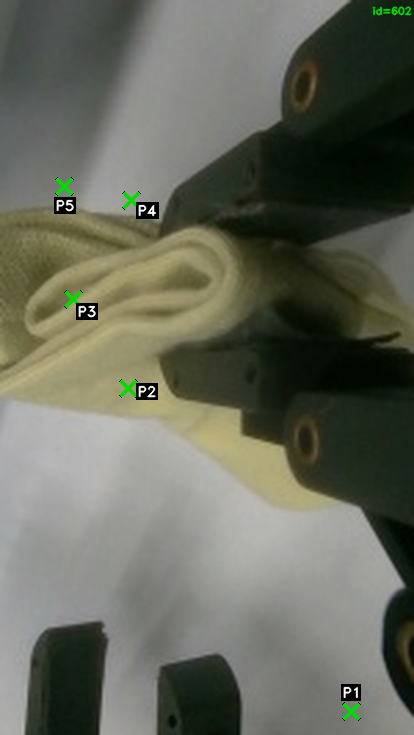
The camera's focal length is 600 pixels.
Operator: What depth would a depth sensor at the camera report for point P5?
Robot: Approx. 6.5 inches.
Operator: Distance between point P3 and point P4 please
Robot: Approx. 3.1 inches.
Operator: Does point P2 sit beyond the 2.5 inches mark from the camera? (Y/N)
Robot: Y.
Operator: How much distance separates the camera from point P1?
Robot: Approx. 9.5 inches.
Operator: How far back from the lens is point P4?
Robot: Approx. 6.4 inches.
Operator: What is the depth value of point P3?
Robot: Approx. 3.5 inches.
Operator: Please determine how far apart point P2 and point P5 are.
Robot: Approx. 3.6 inches.
